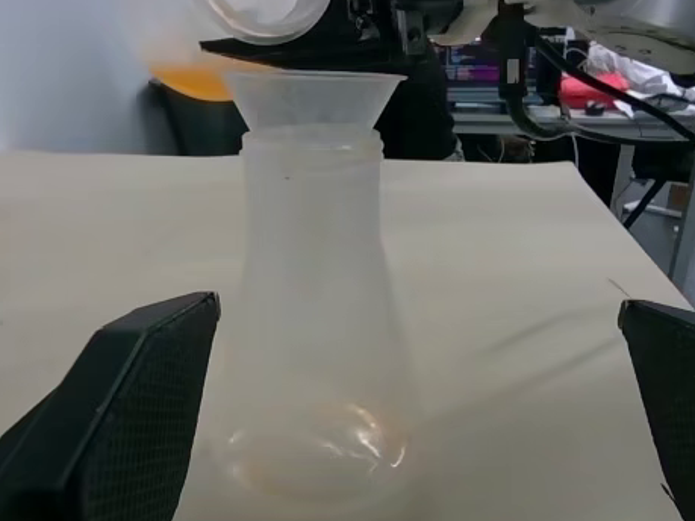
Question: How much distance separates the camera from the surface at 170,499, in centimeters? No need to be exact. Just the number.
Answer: 8

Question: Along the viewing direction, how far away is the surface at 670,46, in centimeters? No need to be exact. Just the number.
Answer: 28

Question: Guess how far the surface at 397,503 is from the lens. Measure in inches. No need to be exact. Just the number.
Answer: 9

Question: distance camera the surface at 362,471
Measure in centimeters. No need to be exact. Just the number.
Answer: 23

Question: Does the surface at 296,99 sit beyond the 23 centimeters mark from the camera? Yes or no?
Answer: No.

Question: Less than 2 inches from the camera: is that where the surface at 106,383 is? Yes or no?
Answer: No.

